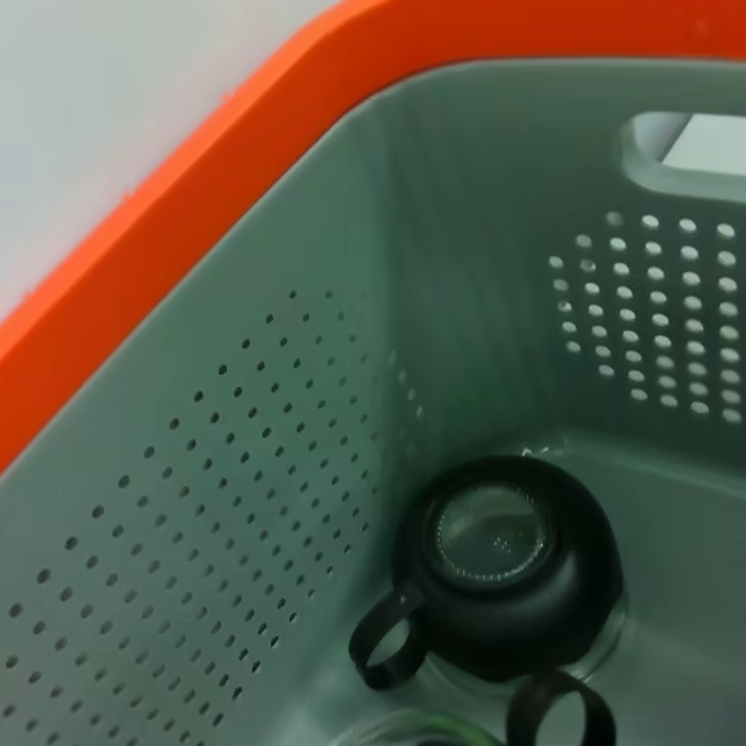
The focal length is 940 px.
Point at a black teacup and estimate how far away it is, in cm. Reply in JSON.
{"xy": [502, 564], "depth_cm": 29.4}
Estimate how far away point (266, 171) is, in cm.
24.8
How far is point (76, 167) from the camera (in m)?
0.224
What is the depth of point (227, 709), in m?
0.309
